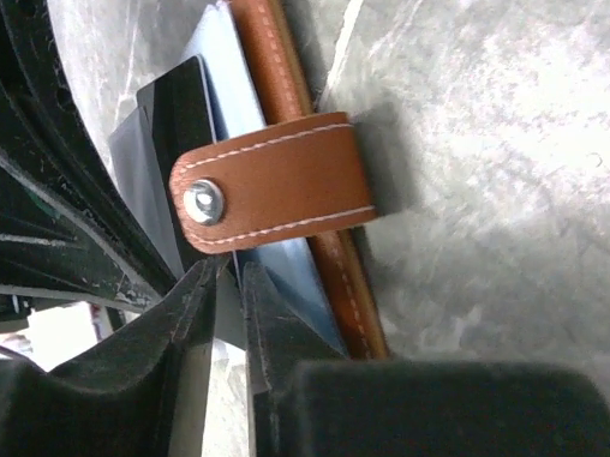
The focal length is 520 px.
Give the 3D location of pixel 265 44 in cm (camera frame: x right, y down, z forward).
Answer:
(-0.9, -4.2, 11.6)

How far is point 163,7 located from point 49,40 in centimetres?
4.4

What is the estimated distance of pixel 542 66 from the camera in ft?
0.23

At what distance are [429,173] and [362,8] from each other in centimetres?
3.3

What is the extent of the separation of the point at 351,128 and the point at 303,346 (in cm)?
4.3

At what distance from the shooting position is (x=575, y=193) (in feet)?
0.23

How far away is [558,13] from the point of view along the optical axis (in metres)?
0.07

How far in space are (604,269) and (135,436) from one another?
0.06m

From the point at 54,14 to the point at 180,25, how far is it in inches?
13.22

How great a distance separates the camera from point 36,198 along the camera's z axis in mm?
165

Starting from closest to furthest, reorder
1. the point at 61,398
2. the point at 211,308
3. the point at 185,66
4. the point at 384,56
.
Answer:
the point at 61,398, the point at 384,56, the point at 211,308, the point at 185,66

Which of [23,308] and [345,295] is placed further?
[23,308]

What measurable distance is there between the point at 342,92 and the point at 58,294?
0.13m

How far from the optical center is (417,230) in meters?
0.10

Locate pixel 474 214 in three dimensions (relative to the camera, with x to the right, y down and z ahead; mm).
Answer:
(27, -2, 86)

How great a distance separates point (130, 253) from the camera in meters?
0.17

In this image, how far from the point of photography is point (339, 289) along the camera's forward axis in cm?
11.4

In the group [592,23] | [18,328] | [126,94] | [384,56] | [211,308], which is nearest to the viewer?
[592,23]

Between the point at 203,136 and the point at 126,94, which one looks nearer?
the point at 203,136

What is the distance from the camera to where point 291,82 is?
114 millimetres

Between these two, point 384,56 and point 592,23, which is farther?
point 384,56

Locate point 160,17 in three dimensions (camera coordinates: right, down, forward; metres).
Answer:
(-0.056, -0.082, 0.193)

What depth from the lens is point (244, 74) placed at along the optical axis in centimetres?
12.2
